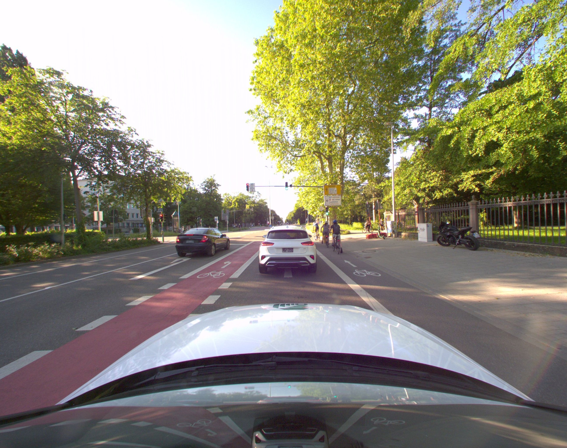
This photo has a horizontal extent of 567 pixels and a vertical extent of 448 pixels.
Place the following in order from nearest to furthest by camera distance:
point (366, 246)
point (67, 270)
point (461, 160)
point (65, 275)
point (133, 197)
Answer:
point (65, 275) → point (67, 270) → point (461, 160) → point (366, 246) → point (133, 197)

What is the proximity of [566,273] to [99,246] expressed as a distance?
22828 millimetres

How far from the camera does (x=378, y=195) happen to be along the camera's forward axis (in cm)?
7480

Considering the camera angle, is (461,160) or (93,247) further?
(93,247)

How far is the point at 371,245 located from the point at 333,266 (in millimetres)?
6081

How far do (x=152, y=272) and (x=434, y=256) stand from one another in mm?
10085

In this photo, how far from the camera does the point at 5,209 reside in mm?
15998

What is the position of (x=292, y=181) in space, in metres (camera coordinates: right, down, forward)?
(0.88, -6.75, 35.30)

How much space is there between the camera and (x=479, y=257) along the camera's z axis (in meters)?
7.25

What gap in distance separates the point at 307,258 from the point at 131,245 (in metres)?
17.7

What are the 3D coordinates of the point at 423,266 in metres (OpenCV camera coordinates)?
(4.40, 1.40, 6.86)

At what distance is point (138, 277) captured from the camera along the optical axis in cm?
637

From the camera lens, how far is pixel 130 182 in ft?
61.8

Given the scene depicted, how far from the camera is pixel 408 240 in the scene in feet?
43.4

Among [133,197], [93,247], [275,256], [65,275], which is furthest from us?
[133,197]

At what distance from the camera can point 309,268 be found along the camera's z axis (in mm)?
6547

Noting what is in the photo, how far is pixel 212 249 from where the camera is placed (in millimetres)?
10639

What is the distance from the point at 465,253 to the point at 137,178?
2215 centimetres

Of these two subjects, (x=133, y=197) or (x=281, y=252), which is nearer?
(x=281, y=252)

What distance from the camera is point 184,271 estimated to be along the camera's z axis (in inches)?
280

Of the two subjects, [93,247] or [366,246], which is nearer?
[366,246]

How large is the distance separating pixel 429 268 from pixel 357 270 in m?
2.14

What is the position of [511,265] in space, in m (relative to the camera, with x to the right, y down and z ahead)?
(6.30, 1.20, 5.96)
